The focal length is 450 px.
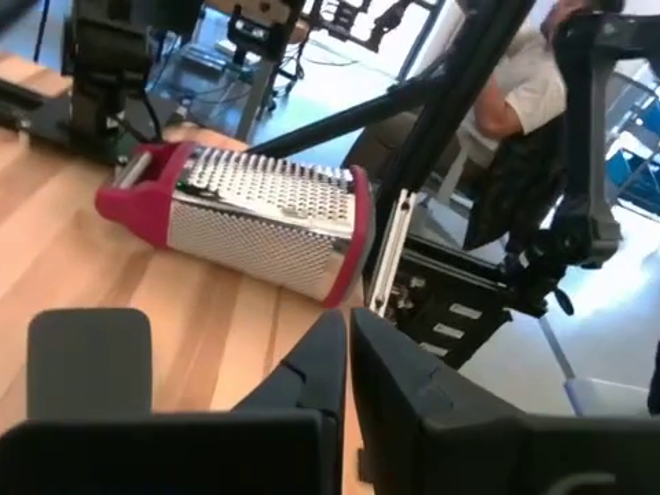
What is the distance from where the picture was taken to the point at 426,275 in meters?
0.60

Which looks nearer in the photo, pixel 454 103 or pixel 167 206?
pixel 167 206

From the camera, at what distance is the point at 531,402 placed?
1834mm

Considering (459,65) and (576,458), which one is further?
(459,65)

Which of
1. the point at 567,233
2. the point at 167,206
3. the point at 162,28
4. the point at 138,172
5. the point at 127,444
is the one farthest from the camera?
the point at 567,233

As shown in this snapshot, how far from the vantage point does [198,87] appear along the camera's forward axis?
8.071ft

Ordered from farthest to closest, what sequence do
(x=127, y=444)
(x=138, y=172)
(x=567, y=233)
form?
(x=567, y=233), (x=138, y=172), (x=127, y=444)

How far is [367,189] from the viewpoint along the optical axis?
0.45 m

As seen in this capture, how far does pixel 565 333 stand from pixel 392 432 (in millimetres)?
2642

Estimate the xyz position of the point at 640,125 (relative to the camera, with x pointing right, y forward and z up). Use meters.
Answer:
(2.456, 3.625, 0.965)

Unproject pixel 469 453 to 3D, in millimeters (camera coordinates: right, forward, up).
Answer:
(14, 46, -21)

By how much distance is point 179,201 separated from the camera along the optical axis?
1.302 feet

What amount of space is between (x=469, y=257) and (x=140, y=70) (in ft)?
1.58

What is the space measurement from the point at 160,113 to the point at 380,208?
1.063ft

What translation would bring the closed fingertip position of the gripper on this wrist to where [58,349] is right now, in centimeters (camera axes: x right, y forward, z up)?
(-18.2, 17.0, -4.7)

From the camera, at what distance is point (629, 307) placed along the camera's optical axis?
2977 mm

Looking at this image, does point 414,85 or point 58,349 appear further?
point 414,85

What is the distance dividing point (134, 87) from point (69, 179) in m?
0.12

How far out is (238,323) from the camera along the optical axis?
40.8 centimetres

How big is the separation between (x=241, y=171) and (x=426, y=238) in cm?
29.2

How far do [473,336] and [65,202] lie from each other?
0.55m

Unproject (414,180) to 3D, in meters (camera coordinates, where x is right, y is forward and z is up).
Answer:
(0.096, 0.516, 0.076)

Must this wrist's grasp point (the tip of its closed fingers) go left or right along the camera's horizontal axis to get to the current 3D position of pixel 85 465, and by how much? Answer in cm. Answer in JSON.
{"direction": "left", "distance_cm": 2.5}

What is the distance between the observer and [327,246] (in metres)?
0.42

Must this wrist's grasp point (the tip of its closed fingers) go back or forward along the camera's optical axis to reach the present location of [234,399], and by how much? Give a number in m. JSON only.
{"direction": "forward", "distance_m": 0.237}

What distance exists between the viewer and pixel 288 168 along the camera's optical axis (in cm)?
46.3

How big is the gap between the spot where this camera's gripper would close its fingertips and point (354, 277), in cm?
31.5
